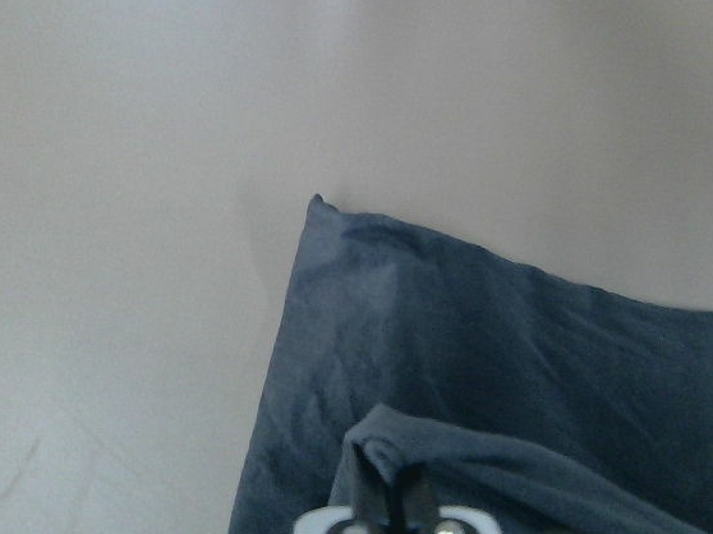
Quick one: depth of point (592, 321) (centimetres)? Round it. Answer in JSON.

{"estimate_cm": 37}

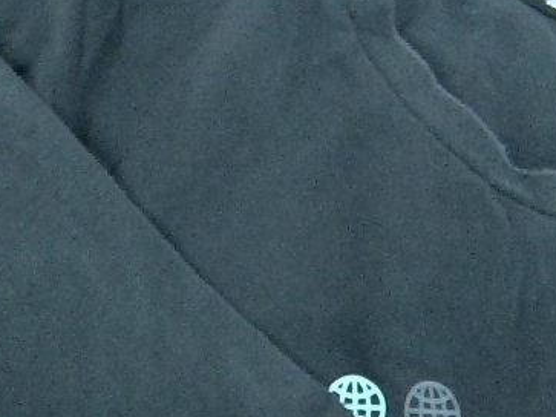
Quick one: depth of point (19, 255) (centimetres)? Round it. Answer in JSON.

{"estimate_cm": 19}

